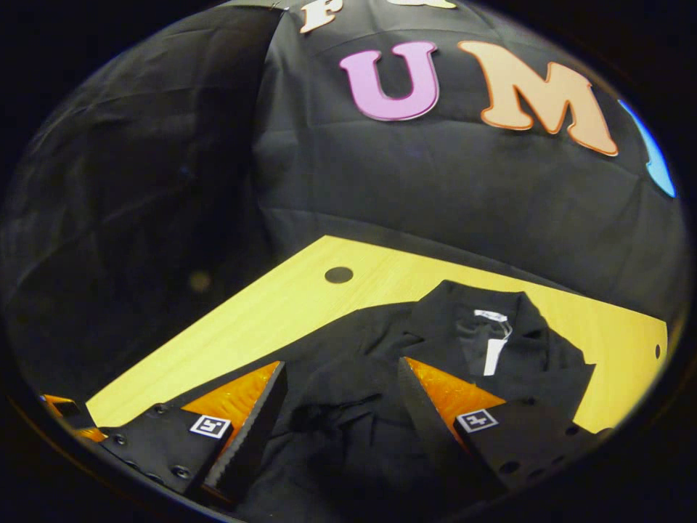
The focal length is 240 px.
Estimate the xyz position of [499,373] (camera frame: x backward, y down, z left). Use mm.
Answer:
(-193, 130, -166)

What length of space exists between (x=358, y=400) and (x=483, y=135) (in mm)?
605

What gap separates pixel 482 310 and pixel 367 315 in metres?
0.160

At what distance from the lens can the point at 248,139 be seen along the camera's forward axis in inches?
31.87

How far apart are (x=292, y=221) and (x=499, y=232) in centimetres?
73.5

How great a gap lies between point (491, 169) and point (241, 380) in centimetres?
60.0

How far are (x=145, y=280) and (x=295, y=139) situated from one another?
2.431 feet

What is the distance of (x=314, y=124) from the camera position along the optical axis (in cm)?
65.9

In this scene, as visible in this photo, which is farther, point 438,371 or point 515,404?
point 438,371

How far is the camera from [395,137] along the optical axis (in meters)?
0.543

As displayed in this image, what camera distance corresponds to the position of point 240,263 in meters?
0.908

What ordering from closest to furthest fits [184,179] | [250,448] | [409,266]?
[250,448] < [409,266] < [184,179]

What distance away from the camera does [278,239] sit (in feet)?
3.354

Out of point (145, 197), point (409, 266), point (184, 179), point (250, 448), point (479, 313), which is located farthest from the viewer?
point (184, 179)

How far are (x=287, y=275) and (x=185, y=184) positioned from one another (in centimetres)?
60.2

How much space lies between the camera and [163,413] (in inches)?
2.08

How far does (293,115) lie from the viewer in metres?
0.676

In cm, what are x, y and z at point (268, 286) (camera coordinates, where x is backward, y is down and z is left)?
(-38.5, 4.5, 13.4)

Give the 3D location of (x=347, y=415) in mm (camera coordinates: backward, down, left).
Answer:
(-171, 154, -1)

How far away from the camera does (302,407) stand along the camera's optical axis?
0.186 m

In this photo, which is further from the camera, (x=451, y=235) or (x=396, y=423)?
(x=451, y=235)

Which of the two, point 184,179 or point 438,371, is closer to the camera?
point 438,371

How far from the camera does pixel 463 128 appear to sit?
429mm
